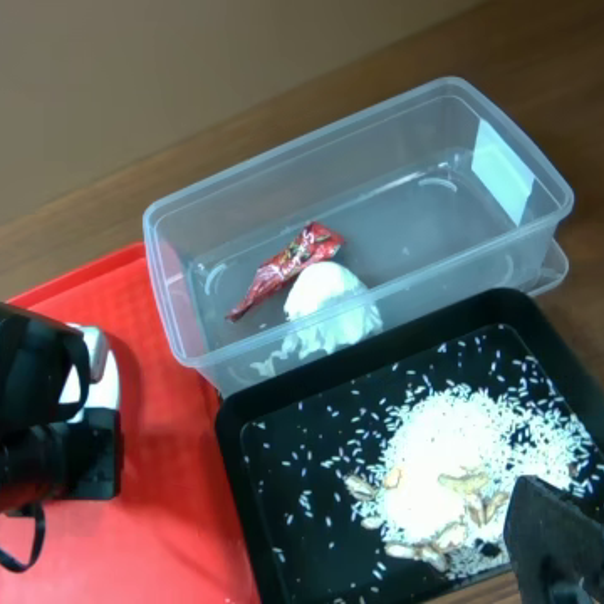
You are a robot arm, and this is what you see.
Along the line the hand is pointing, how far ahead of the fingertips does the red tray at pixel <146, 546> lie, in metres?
0.246m
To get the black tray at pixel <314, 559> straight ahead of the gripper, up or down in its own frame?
down
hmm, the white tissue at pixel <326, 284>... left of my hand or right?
right
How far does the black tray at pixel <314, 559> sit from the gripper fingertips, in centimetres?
34.5cm
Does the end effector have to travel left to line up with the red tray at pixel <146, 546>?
yes
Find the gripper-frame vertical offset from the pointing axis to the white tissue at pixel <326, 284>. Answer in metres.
down 0.113m
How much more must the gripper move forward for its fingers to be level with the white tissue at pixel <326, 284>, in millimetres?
365mm
